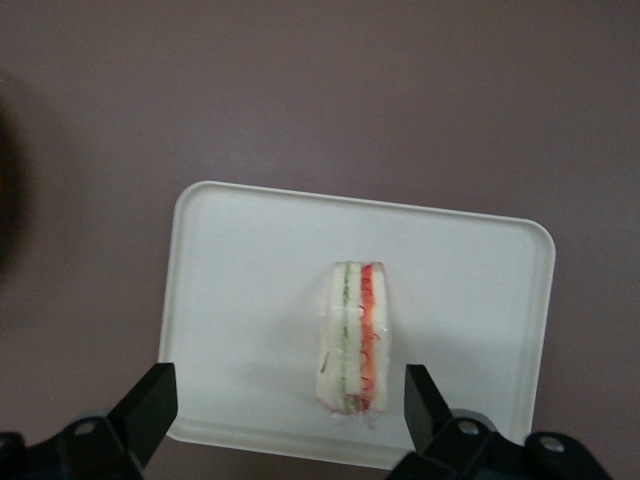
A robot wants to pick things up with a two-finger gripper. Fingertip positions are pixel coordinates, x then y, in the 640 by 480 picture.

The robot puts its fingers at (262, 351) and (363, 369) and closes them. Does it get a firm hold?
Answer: No

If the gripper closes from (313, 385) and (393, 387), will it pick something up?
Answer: Yes

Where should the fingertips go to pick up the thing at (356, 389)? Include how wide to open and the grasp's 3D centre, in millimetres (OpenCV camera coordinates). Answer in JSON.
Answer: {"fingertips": [[304, 360], [408, 375]], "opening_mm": 89, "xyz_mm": [29, 104, 328]}

